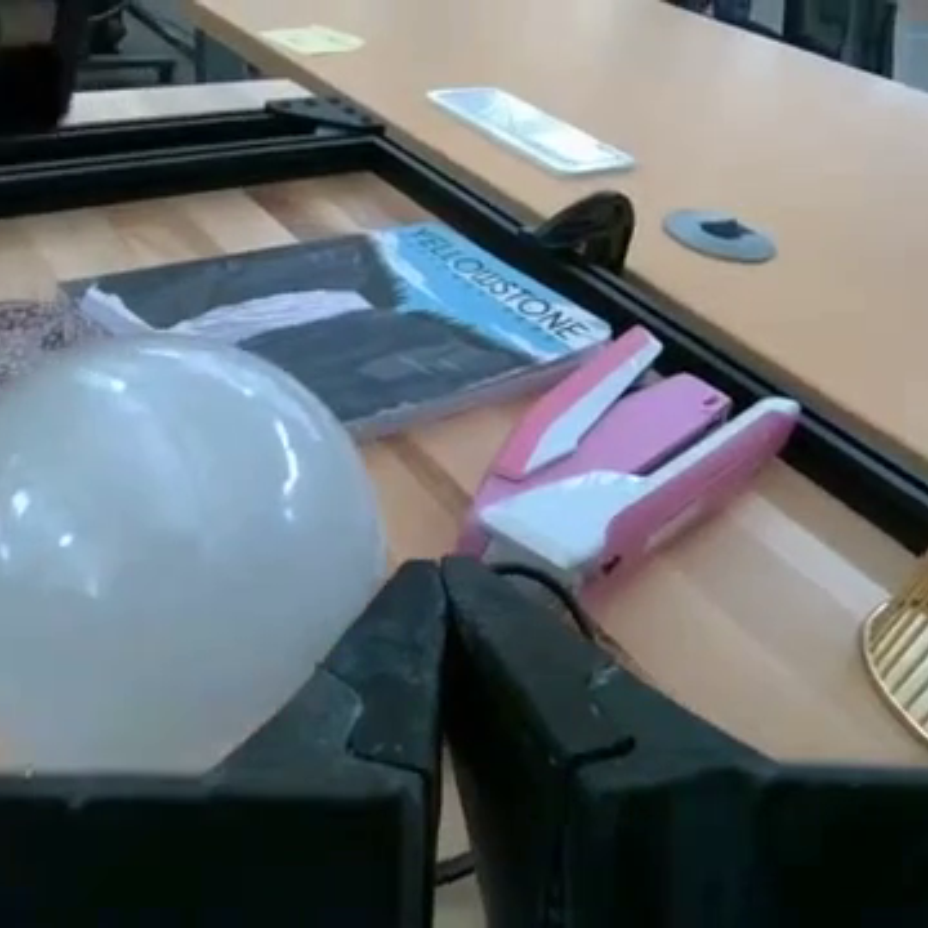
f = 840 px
The camera is separated from the lightbulb by 9.9 centimetres.
The left/right gap between the gripper fingers and the pink stapler measures 7.6 centimetres right.
To be in line with the lightbulb, the fingertips should slide 3.6 centimetres left.
In the gripper's forward direction, the gap from the tips to the book measures 28.4 centimetres.
